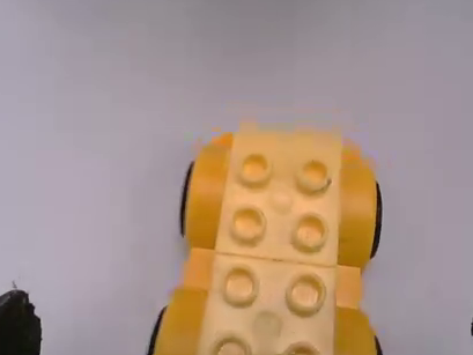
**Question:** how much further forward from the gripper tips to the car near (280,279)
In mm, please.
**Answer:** 21mm

